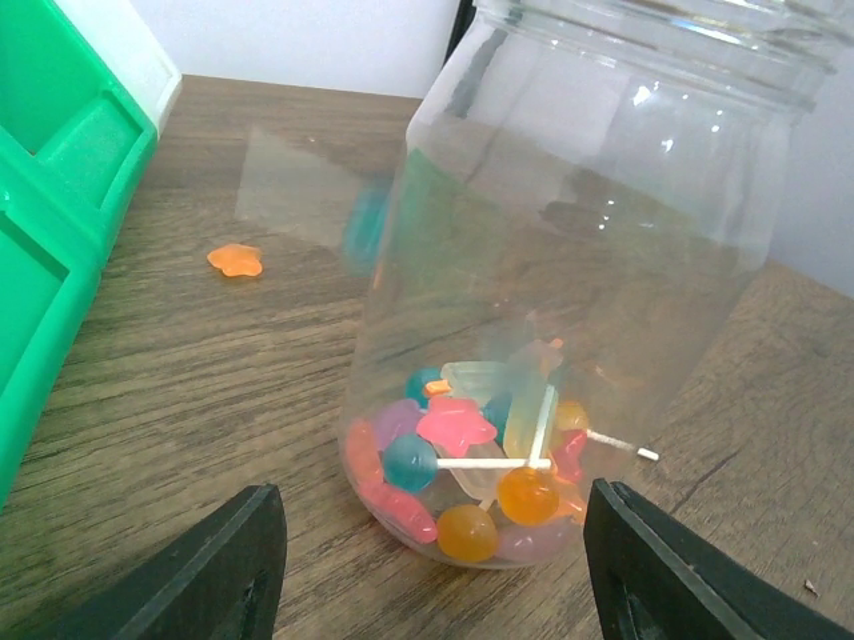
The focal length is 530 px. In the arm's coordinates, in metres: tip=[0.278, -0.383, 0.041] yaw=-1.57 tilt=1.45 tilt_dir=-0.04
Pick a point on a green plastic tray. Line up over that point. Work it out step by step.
Green plastic tray: pixel (78, 143)
Going straight down, the gripper lands at: (386, 618)
Error right in the image ≈ -0.125 m
Error up in the image ≈ 0.115 m
Image right, in the arm's axes = (cos(yaw), sin(yaw)) = (cos(-1.57), sin(-1.57)) = (0.001, -1.000)
Image up, in the arm's axes = (-sin(yaw), cos(yaw)) = (1.000, 0.001)
Move = error right · image right + error up · image up = -0.125 · (0.001, -1.000) + 0.115 · (1.000, 0.001) = (0.115, 0.125) m
Goal = tip + move = (0.278, -0.383) + (0.115, 0.125) = (0.393, -0.258) m
Distance to move = √(0.115² + 0.125²) = 0.170 m
Lined up before the move (within 0.02 m)? 0.170 ≥ 0.02, so no
